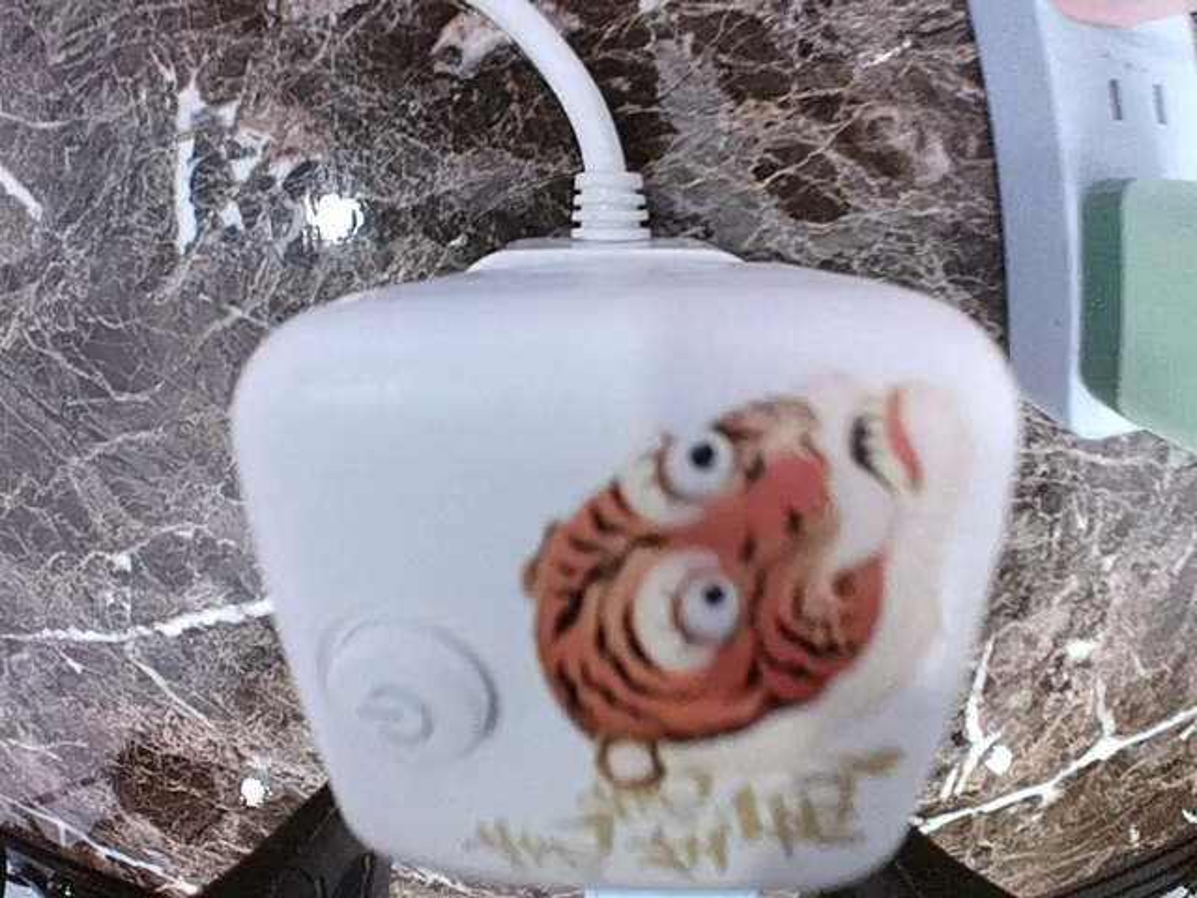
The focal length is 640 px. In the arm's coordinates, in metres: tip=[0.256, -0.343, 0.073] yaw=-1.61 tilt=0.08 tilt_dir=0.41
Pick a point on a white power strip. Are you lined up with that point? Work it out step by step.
White power strip: at (1091, 103)
Where the gripper would land: (604, 599)
Offset right in the picture ≈ 0.089 m
Offset up in the picture ≈ 0.111 m
Picture right, in the arm's axes = (cos(yaw), sin(yaw)) = (cos(-1.61), sin(-1.61)) = (-0.039, -0.999)
Picture up, in the arm's axes = (-sin(yaw), cos(yaw)) = (0.999, -0.039)
Move = offset right · picture right + offset up · picture up = 0.089 · (-0.039, -0.999) + 0.111 · (0.999, -0.039) = (0.107, -0.093) m
Goal = tip + move = (0.256, -0.343) + (0.107, -0.093) = (0.363, -0.436) m
Length of the move = √(0.107² + (-0.093)²) = 0.142 m
Lined up (within 0.02 m)? 0.142 ≥ 0.02, so no
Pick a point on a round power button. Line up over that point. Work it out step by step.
Round power button: at (401, 681)
Where the gripper would land: (604, 599)
Offset right in the picture ≈ -0.013 m
Offset up in the picture ≈ 0.051 m (as if seen from straight overhead; perspective puts the point's pixel below the landing spot)
Picture right, in the arm's axes = (cos(yaw), sin(yaw)) = (cos(-1.61), sin(-1.61)) = (-0.039, -0.999)
Picture up, in the arm's axes = (-sin(yaw), cos(yaw)) = (0.999, -0.039)
Move = offset right · picture right + offset up · picture up = -0.013 · (-0.039, -0.999) + 0.051 · (0.999, -0.039) = (0.051, 0.011) m
Goal = tip + move = (0.256, -0.343) + (0.051, 0.011) = (0.307, -0.332) m
Length of the move = √(0.051² + 0.011²) = 0.052 m
Already lined up (within 0.02 m)? 0.052 ≥ 0.02, so no
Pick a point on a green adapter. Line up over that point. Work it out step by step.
Green adapter: at (1119, 345)
Where the gripper would land: (604, 599)
Offset right in the picture ≈ 0.088 m
Offset up in the picture ≈ 0.070 m
Picture right, in the arm's axes = (cos(yaw), sin(yaw)) = (cos(-1.61), sin(-1.61)) = (-0.039, -0.999)
Picture up, in the arm's axes = (-sin(yaw), cos(yaw)) = (0.999, -0.039)
Move = offset right · picture right + offset up · picture up = 0.088 · (-0.039, -0.999) + 0.070 · (0.999, -0.039) = (0.066, -0.091) m
Goal = tip + move = (0.256, -0.343) + (0.066, -0.091) = (0.322, -0.434) m
Length of the move = √(0.066² + (-0.091)²) = 0.112 m
Already lined up (within 0.02 m)? 0.112 ≥ 0.02, so no
